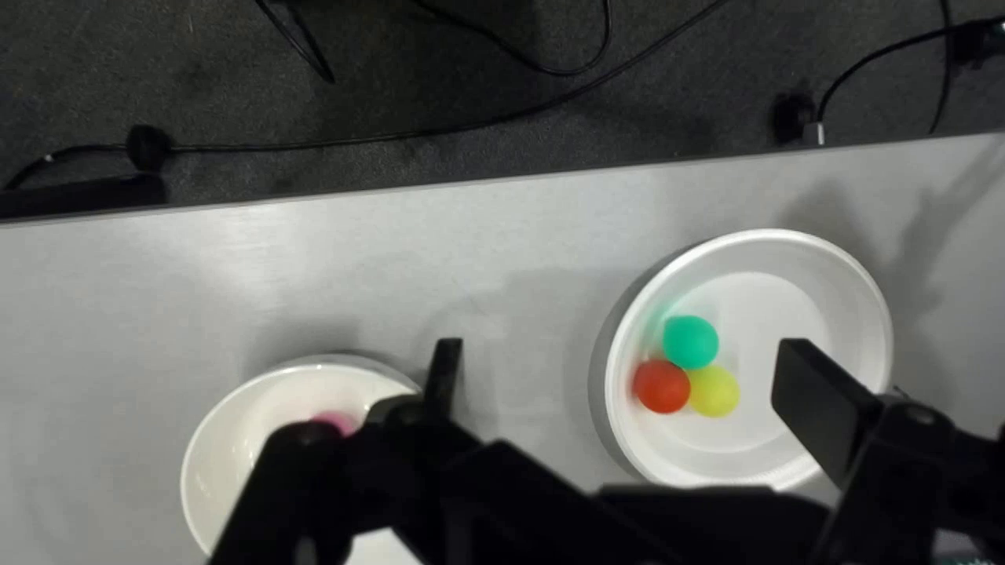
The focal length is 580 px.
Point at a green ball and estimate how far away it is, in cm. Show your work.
Pixel: (688, 334)
Edge pixels: (663, 342), (718, 342)
Apparent size = 718 - 663 = 55 px
Real size ~ 3.9 cm
Depth = focal length * real size / apparent size = 580 * 3.9 / 55 = 41.1 cm
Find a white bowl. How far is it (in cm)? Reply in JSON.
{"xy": [319, 383], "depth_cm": 40.9}
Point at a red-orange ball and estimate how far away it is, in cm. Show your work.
Pixel: (661, 385)
Edge pixels: (634, 379), (689, 393)
Apparent size = sqrt((689 - 634)**2 + (393 - 379)**2) = 57 px
Real size ~ 4.0 cm
Depth = focal length * real size / apparent size = 580 * 4.0 / 57 = 40.7 cm
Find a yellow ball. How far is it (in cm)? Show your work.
Pixel: (713, 401)
Edge pixels: (711, 365), (716, 416)
Apparent size = sqrt((716 - 711)**2 + (416 - 365)**2) = 51 px
Real size ~ 3.8 cm
Depth = focal length * real size / apparent size = 580 * 3.8 / 51 = 43.2 cm
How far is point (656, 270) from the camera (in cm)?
43.5
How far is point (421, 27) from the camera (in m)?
1.04
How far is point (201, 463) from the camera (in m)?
0.36
